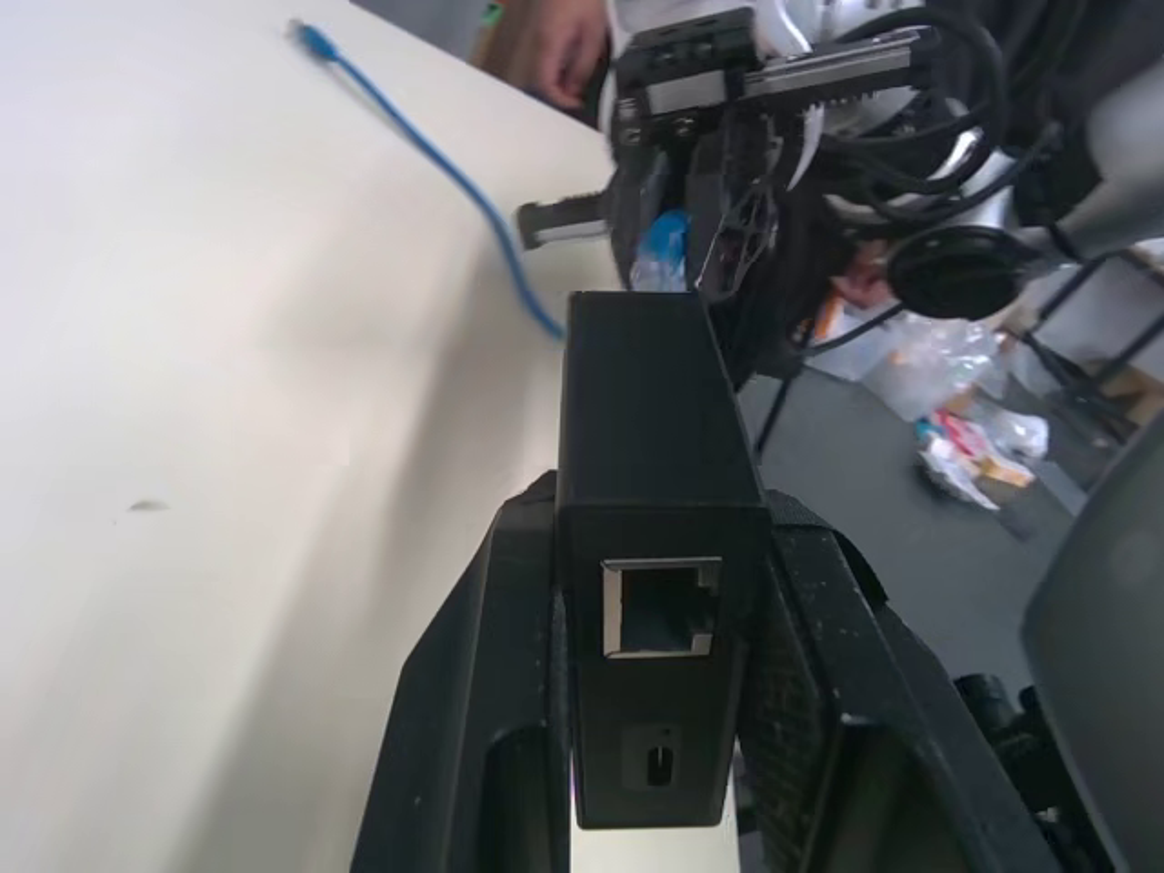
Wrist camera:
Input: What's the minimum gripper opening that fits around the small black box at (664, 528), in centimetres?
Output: Approximately 2.0 cm
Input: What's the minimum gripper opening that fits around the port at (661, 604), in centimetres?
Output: Approximately 1.1 cm
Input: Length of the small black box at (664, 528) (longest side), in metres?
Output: Approximately 0.070 m
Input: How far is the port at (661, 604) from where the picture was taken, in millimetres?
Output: Approximately 73 mm
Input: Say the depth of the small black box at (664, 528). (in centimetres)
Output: Approximately 6.7 cm
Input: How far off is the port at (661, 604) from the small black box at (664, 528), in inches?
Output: Approximately 0.4 in
